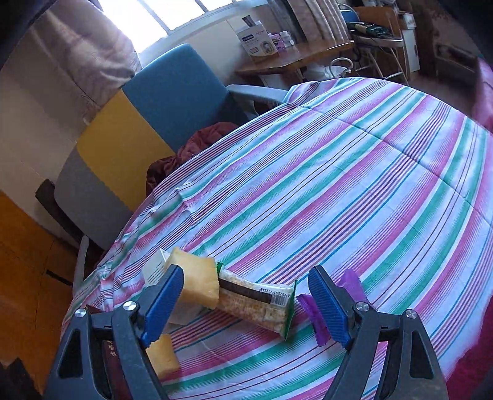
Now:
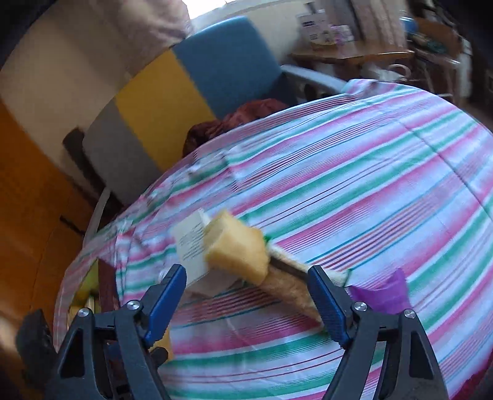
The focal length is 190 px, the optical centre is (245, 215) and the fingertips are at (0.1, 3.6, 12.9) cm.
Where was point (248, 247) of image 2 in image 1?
[199, 277]
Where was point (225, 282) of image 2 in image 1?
[186, 312]
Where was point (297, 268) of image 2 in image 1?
[248, 287]
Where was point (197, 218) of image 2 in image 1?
[159, 257]
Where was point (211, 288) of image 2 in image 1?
[179, 318]
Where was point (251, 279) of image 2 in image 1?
[207, 305]
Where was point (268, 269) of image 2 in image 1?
[220, 293]
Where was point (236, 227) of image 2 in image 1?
[188, 260]
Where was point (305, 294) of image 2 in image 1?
[258, 309]
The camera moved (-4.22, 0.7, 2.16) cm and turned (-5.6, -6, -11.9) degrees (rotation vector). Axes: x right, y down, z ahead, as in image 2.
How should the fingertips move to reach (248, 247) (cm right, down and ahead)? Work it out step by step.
Same point in image 1: (199, 277)
Lens distortion: too large to triangulate
Depth: about 16.4 cm
Right of the camera = (x - centre x) * depth / focal length = (248 - 245) * 16.4 / 190 = 0.3 cm
Down from the camera = (y - centre y) * depth / focal length = (247 - 215) * 16.4 / 190 = 2.8 cm
From the fingertips = (right, down, depth) - fingertips = (0.3, 2.8, 16.4) - (0.1, 3.6, 12.9) = (0.2, -0.8, 3.5) cm
If I closed now, would that point be between the fingertips? no
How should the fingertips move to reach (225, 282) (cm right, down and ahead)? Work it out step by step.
Same point in image 1: (186, 312)
Lens distortion: too large to triangulate
Depth: about 21.0 cm
Right of the camera: about -2.4 cm
Down from the camera: about 7.8 cm
From the fingertips = (right, down, depth) - fingertips = (-2.4, 7.8, 21.0) - (0.1, 3.6, 12.9) = (-2.5, 4.2, 8.1) cm
If I closed now, would that point be between the fingertips? no
